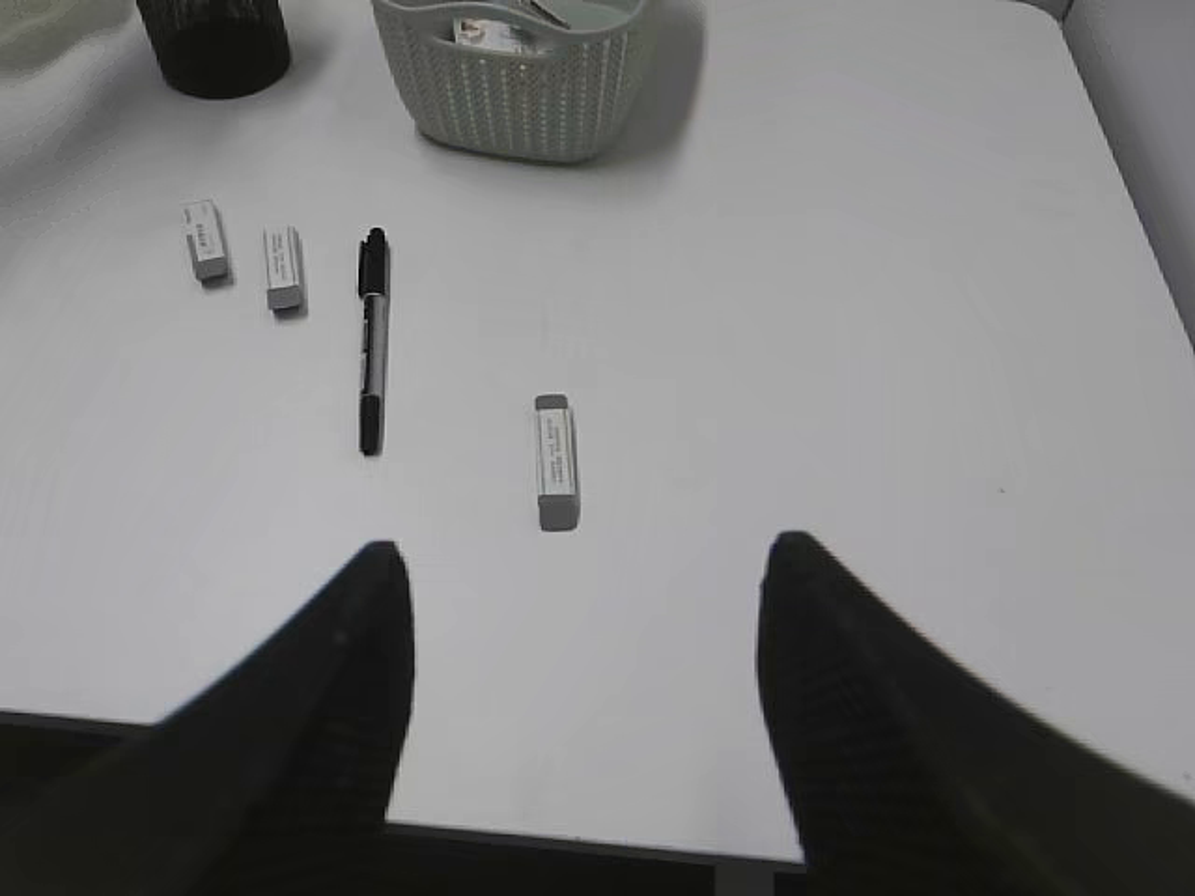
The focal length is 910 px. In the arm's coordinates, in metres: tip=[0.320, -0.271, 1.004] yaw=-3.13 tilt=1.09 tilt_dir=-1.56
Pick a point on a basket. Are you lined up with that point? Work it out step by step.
Basket: pixel (533, 84)
Spot straight below the gripper: below the image
Error right in the image ≈ -0.022 m
Error up in the image ≈ 0.371 m
Image right, in the arm's axes = (cos(yaw), sin(yaw)) = (cos(-3.13), sin(-3.13)) = (-1.000, -0.012)
Image up, in the arm's axes = (-sin(yaw), cos(yaw)) = (0.012, -1.000)
Move = error right · image right + error up · image up = -0.022 · (-1.000, -0.012) + 0.371 · (0.012, -1.000) = (0.026, -0.371) m
Goal = tip + move = (0.320, -0.271) + (0.026, -0.371) = (0.346, -0.642) m
Distance to move = √(0.026² + (-0.371)²) = 0.372 m
Lined up (within 0.02 m)? 0.372 ≥ 0.02, so no
